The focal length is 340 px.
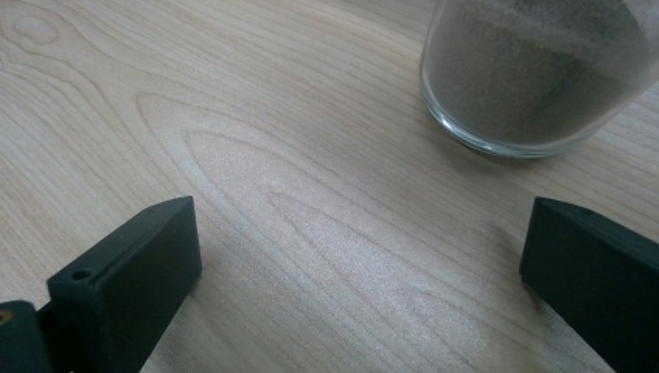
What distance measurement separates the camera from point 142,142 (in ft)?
0.320

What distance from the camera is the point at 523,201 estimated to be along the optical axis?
0.089m

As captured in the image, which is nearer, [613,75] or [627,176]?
[613,75]

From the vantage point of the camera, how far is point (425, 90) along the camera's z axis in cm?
9.5

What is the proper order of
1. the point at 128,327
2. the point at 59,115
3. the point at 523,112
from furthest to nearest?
the point at 59,115 > the point at 523,112 > the point at 128,327

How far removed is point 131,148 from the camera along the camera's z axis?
0.317 feet

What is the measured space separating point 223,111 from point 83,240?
5.0 cm

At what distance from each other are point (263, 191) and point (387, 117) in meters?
0.043

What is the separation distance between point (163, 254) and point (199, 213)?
2.7cm

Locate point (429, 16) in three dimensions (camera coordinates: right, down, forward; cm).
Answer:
(3.7, -6.2, 12.3)

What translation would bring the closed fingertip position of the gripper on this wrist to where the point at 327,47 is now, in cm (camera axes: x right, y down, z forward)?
(-0.9, -5.4, 0.3)

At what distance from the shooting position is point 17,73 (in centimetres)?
11.0

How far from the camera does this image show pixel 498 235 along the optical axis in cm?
8.5

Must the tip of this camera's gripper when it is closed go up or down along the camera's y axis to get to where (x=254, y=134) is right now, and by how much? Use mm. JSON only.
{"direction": "up", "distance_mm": 22}

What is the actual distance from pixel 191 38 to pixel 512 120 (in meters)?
0.105

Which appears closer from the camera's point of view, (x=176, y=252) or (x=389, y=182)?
(x=176, y=252)

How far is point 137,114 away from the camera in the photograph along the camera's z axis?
4.03 inches

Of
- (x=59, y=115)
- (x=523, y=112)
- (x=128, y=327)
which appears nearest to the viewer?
(x=128, y=327)

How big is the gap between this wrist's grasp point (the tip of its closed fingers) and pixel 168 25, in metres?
0.093

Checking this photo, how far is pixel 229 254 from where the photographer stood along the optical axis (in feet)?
0.271

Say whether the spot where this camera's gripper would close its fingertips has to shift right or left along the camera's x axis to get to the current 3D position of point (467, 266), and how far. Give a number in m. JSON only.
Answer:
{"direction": "right", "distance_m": 0.024}

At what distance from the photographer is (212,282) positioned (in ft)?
0.261

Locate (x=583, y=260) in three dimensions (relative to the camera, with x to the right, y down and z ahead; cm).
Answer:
(4.6, 1.3, 6.1)

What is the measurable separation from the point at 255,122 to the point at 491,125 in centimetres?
6.4

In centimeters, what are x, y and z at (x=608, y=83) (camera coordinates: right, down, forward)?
(5.2, -1.9, 6.3)

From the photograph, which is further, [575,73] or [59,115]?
[59,115]

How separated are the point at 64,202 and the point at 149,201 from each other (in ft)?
0.075
